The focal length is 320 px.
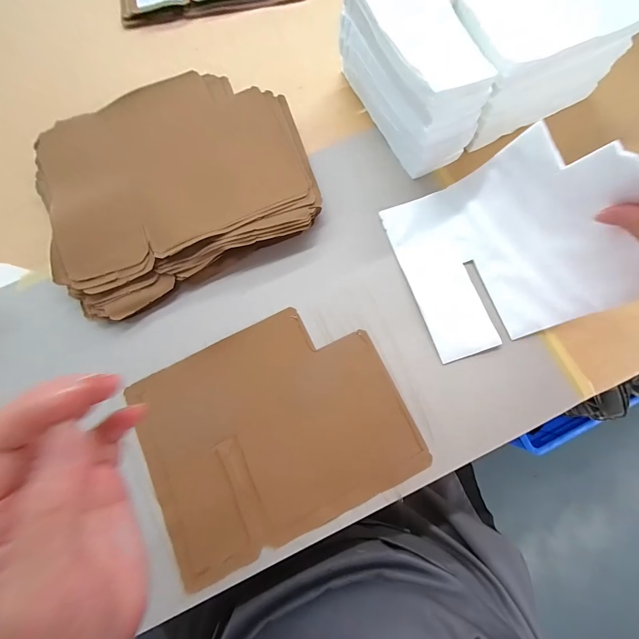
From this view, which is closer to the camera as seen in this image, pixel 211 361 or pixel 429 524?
pixel 211 361

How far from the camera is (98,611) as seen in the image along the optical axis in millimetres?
128

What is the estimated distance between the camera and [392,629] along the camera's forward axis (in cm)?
25.9

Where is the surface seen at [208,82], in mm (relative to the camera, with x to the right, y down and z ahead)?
(-126, -269, 359)

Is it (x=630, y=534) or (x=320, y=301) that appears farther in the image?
(x=630, y=534)

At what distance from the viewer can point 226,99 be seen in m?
0.36

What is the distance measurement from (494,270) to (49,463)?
1.206ft

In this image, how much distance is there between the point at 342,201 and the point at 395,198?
0.06 meters

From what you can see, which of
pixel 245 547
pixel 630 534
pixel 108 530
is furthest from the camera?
pixel 630 534

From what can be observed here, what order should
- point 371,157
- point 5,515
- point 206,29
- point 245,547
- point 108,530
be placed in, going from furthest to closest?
point 206,29 > point 371,157 > point 245,547 > point 108,530 > point 5,515

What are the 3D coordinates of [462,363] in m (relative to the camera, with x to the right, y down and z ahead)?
(0.142, 0.044, 0.314)

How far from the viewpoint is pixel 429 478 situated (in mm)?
293

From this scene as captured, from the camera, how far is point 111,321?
0.33 metres

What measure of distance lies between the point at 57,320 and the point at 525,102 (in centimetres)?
58.8

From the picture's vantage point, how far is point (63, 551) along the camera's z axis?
0.12 meters

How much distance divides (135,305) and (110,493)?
0.20 metres

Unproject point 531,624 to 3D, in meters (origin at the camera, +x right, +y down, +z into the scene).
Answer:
(0.211, 0.304, 0.315)

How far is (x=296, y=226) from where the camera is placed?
328 mm

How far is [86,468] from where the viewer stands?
135 millimetres

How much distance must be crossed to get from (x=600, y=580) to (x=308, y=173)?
1.32 m

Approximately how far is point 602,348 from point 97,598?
0.42 meters

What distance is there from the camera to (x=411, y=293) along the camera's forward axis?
1.081 ft

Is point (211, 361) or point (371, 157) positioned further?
point (371, 157)
